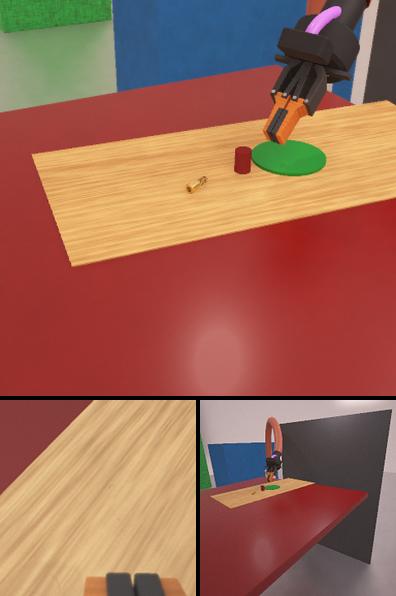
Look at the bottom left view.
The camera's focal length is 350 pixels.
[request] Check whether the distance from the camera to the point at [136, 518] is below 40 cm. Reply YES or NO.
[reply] YES
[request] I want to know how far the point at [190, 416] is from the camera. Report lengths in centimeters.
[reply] 21.3 cm
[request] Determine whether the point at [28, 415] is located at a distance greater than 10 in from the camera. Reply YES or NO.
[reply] NO
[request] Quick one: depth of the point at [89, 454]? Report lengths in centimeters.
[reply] 19.2 cm
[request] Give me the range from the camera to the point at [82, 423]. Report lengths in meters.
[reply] 0.204 m
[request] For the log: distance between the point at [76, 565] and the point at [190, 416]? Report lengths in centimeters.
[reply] 11.6 cm
